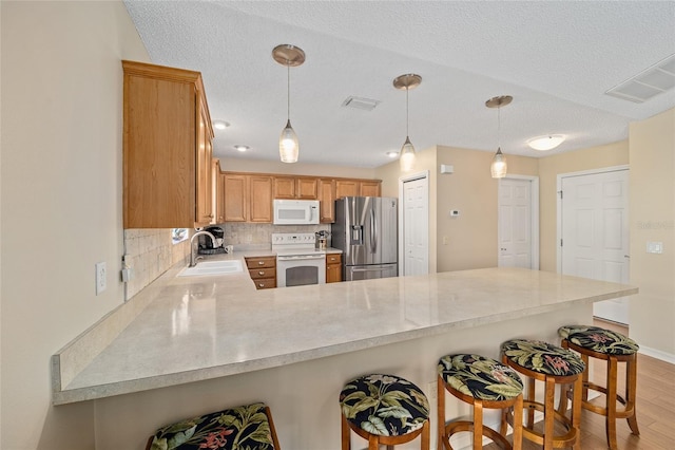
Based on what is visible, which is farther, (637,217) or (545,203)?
(545,203)

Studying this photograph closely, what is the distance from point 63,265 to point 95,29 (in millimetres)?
876

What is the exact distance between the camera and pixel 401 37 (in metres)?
1.45

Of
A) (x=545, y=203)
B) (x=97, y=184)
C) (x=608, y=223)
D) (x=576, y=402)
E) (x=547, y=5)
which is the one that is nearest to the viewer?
(x=97, y=184)

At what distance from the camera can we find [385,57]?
1708 mm

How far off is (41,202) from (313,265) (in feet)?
11.9

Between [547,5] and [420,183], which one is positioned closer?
[547,5]

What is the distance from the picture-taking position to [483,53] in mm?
1581

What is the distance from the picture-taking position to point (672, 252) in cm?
253

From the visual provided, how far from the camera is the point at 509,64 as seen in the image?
1694mm

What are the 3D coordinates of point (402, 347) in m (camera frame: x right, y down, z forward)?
(0.35, 0.65, 1.46)

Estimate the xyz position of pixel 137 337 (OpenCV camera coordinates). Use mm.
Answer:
(-775, 436, 1058)

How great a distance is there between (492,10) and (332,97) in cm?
126

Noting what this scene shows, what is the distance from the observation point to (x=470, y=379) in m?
1.25

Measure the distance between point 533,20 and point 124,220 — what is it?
2.17 m

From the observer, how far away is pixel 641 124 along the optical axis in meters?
2.73

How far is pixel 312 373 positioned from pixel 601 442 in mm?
1870

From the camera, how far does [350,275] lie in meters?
4.36

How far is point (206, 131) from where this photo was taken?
177 cm

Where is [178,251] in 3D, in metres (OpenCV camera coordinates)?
(-1.58, 0.27, 2.71)

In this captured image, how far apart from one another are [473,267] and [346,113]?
9.27 ft

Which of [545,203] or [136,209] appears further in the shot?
[545,203]

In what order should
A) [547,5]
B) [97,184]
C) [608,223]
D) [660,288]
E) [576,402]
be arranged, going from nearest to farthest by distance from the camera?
[97,184] → [547,5] → [576,402] → [660,288] → [608,223]
